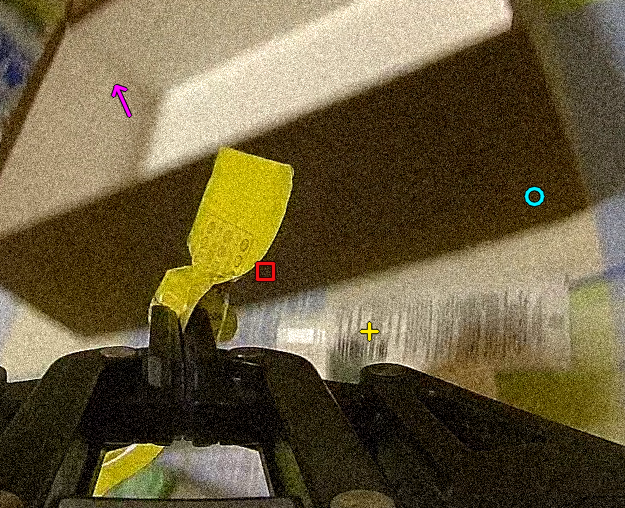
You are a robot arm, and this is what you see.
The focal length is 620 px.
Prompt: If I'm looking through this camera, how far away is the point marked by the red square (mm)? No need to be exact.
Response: 333 mm

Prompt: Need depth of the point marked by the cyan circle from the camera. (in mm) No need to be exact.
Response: 276 mm

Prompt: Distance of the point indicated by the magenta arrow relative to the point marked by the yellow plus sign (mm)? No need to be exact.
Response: 355 mm

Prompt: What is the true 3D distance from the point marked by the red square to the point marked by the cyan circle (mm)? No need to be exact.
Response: 142 mm

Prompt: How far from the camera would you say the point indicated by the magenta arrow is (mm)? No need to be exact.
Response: 530 mm

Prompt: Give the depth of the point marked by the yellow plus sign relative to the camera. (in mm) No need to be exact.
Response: 300 mm

